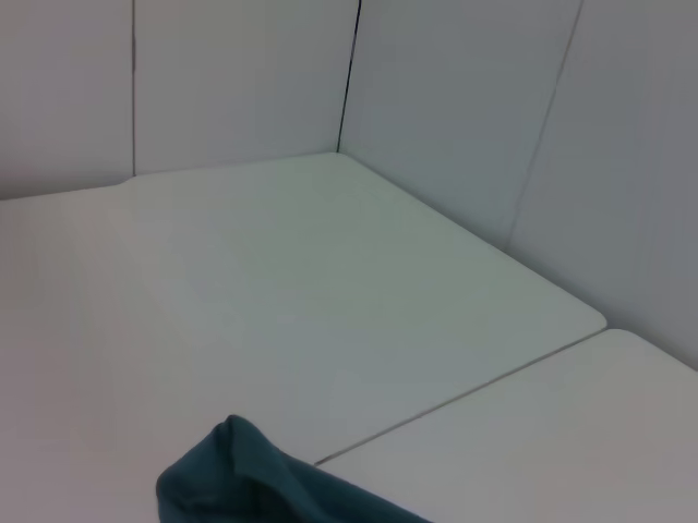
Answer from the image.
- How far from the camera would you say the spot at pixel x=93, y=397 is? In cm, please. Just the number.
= 59.5
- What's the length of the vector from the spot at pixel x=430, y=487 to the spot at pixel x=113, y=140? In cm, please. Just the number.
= 64.5
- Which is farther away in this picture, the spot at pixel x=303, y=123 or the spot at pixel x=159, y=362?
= spot at pixel x=303, y=123
